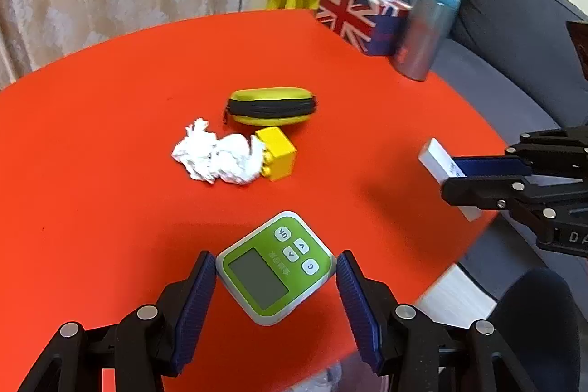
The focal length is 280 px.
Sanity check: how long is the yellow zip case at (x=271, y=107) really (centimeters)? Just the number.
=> 8
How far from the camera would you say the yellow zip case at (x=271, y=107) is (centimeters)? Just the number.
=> 21
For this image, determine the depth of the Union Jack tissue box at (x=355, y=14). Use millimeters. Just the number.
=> 381
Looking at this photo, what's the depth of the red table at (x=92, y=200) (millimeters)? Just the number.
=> 200
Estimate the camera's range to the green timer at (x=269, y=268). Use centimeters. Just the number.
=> 12
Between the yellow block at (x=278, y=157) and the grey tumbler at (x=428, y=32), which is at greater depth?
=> grey tumbler
